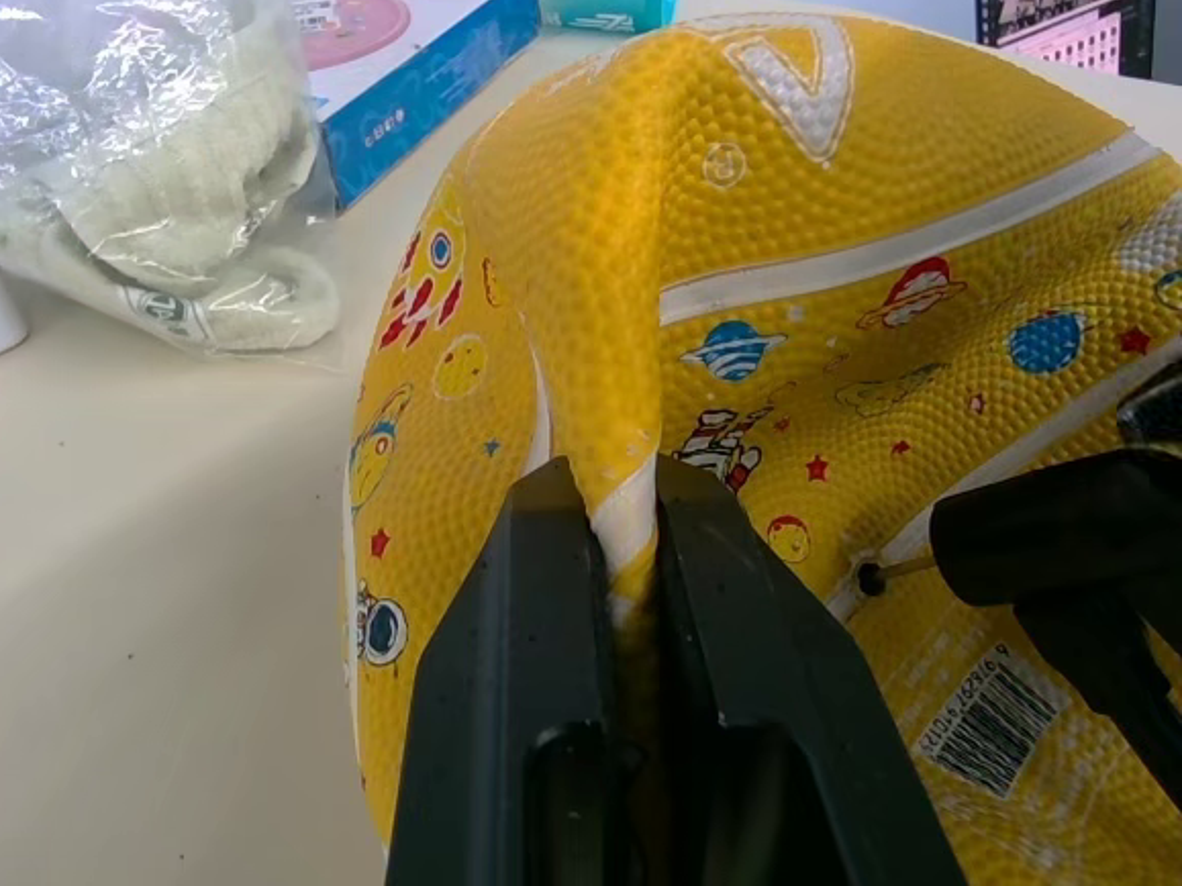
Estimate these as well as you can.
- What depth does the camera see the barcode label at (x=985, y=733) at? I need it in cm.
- 15.1 cm
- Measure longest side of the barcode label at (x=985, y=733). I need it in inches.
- 1.0 in
